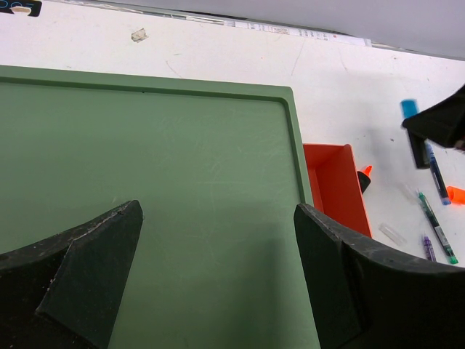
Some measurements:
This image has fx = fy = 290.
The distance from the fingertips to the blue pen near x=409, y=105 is 401 mm.
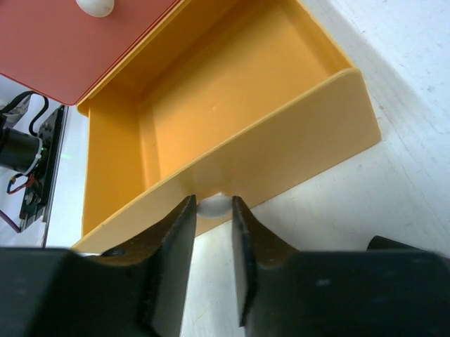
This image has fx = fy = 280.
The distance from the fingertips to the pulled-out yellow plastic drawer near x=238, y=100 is 106 mm.
